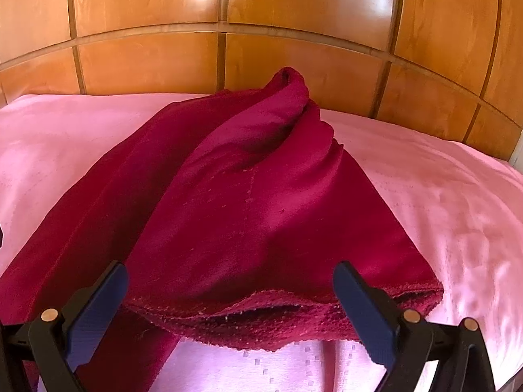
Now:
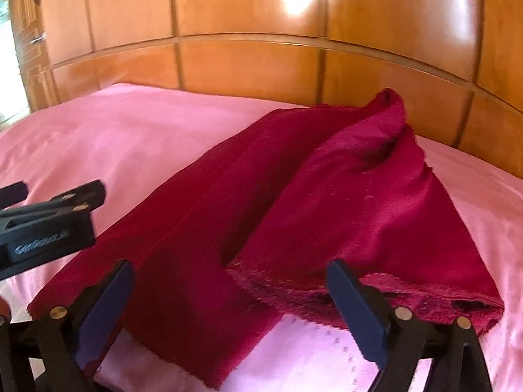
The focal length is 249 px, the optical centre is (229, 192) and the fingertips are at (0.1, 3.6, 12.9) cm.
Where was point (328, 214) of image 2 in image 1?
[204, 225]
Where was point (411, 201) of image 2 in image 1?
[312, 189]
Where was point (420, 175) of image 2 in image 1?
[326, 156]
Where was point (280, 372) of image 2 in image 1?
out of view
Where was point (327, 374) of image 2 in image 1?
[243, 389]
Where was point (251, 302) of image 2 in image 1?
[144, 326]
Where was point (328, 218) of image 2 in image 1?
[204, 230]
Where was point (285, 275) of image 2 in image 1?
[163, 302]
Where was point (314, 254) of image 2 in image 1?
[191, 275]
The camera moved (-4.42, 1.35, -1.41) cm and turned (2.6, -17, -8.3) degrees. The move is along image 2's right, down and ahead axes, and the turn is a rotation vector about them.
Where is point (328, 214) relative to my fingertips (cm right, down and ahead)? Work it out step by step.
Same point in image 1: (204, 225)
Lens distortion: too large to triangulate
Depth by eye ≈ 16.6 cm
Right of the camera ≈ 7.0 cm
Down from the camera ≈ 1.6 cm
From the fingertips = (right, down, depth) − fingertips = (7.0, 1.6, 16.6) − (0.1, 3.6, 12.9) = (6.9, -2.0, 3.7) cm
Between the fingers? no
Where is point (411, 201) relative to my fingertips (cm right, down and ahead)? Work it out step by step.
Same point in image 1: (312, 189)
Lens distortion: noticeable, but triangulation still works here
With the camera's turn undone = (312, 189) rotated by (-2.6, 17, 8.3) degrees = (405, 221)
Disparity in y = 221 − 201 = 20 px
Pixels from centre = 221 − 192 = 29 px
Depth = (focal length × move down − pixels from centre × move ahead) ÷ disparity = (249 × 1.35 − 29 × (-1.41)) ÷ 20 = (336.15 − (-40.89)) ÷ 20 = 377.04 ÷ 20 = 18.9 cm
Right of the camera ≈ 17.3 cm
Down from the camera ≈ 0.8 cm
From the fingertips = (right, down, depth) − fingertips = (17.3, 0.8, 18.9) − (0.1, 3.6, 12.9) = (17.2, -2.8, 6.0) cm
Between the fingers? no
